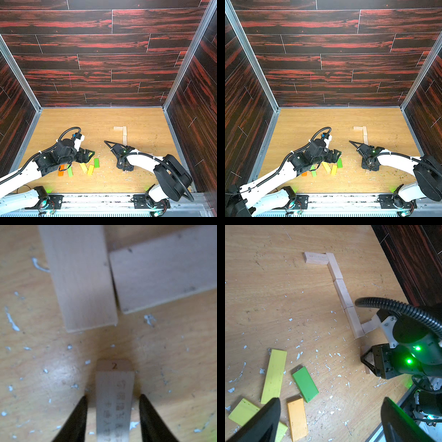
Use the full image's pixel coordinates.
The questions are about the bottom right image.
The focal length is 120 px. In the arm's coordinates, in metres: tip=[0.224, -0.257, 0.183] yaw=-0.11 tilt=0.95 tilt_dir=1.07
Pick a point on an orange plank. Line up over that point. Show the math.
Orange plank: at (297, 419)
Where the gripper would land: (285, 393)
Gap right in the image ≈ 0.023 m
Gap up in the image ≈ -0.040 m
Image right, in the arm's axes = (cos(yaw), sin(yaw)) = (cos(-0.11), sin(-0.11)) = (0.994, -0.110)
Image up, in the arm's axes = (-sin(yaw), cos(yaw)) = (0.110, 0.994)
Move = gap right × image right + gap up × image up = 0.023 × (0.994, -0.110) + (-0.040) × (0.110, 0.994) = (0.018, -0.042) m
Goal = tip + move = (0.224, -0.257) + (0.018, -0.042) = (0.242, -0.299) m
Distance to move = √(0.018² + (-0.042)²) = 0.046 m
Lined up before the move (within 0.02 m)? 0.046 ≥ 0.02, so no
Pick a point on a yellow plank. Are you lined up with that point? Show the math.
Yellow plank: at (274, 375)
Where the gripper would land: (285, 393)
Gap right in the image ≈ -0.027 m
Gap up in the image ≈ 0.030 m
Image right, in the arm's axes = (cos(yaw), sin(yaw)) = (cos(-0.11), sin(-0.11)) = (0.994, -0.110)
Image up, in the arm's axes = (-sin(yaw), cos(yaw)) = (0.110, 0.994)
Move = gap right × image right + gap up × image up = -0.027 × (0.994, -0.110) + 0.030 × (0.110, 0.994) = (-0.024, 0.033) m
Goal = tip + move = (0.224, -0.257) + (-0.024, 0.033) = (0.200, -0.224) m
Distance to move = √((-0.024)² + 0.033²) = 0.041 m
Lined up (within 0.02 m)? 0.041 ≥ 0.02, so no
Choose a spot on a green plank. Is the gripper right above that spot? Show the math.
Green plank: at (305, 385)
Where the gripper would land: (285, 393)
Gap right in the image ≈ 0.033 m
Gap up in the image ≈ 0.015 m
Image right, in the arm's axes = (cos(yaw), sin(yaw)) = (cos(-0.11), sin(-0.11)) = (0.994, -0.110)
Image up, in the arm's axes = (-sin(yaw), cos(yaw)) = (0.110, 0.994)
Move = gap right × image right + gap up × image up = 0.033 × (0.994, -0.110) + 0.015 × (0.110, 0.994) = (0.034, 0.011) m
Goal = tip + move = (0.224, -0.257) + (0.034, 0.011) = (0.258, -0.246) m
Distance to move = √(0.034² + 0.011²) = 0.036 m
Lined up (within 0.02 m)? 0.036 ≥ 0.02, so no
